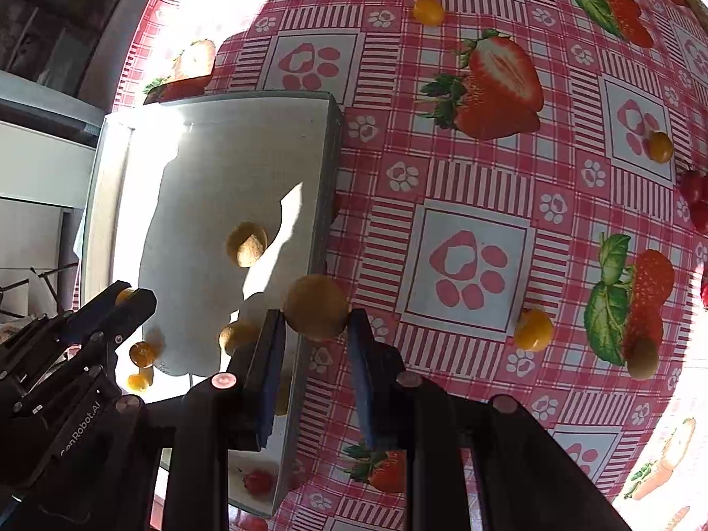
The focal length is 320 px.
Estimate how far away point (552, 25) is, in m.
0.15
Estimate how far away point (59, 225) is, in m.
1.11
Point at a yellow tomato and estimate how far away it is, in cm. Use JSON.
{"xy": [428, 12], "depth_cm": 16.6}
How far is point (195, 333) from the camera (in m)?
0.22
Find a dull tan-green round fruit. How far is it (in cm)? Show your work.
Pixel: (314, 310)
Endpoints: (304, 334), (330, 278)
Apparent span = √((330 - 304)² + (334 - 278)²) = 62 px
True span ≈ 2.3 cm
Depth = focal length · true span / apparent span = 320 · 2.3 / 62 = 11.9 cm
